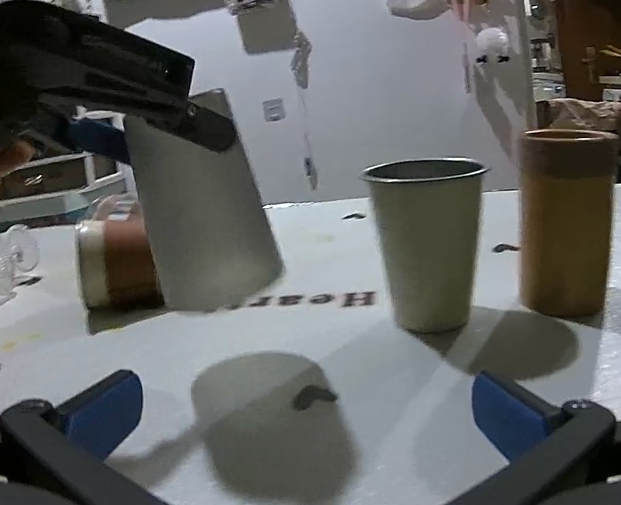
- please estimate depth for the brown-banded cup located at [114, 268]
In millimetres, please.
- 399 mm, roughly.
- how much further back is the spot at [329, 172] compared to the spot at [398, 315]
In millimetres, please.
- The spot at [329, 172] is farther by 976 mm.
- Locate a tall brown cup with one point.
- [567, 221]
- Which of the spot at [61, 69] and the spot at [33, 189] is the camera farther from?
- The spot at [33, 189] is further.
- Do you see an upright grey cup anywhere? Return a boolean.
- True
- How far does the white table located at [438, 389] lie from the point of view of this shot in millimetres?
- Depth: 261 mm.
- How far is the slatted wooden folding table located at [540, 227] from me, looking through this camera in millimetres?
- I don't see the slatted wooden folding table anywhere in the frame.
